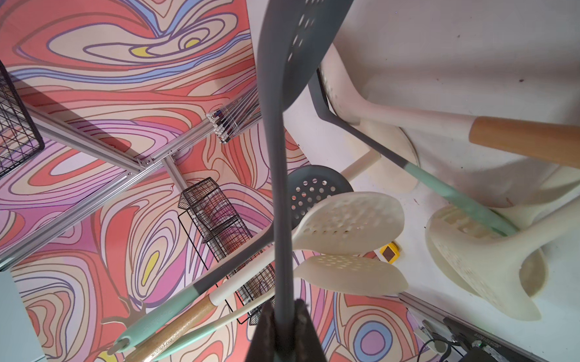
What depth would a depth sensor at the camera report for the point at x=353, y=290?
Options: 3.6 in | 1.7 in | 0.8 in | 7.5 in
7.5 in
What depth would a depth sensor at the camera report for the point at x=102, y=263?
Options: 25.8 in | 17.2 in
25.8 in
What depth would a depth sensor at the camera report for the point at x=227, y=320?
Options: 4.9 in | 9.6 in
9.6 in
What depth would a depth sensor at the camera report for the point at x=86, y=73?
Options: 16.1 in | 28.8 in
16.1 in
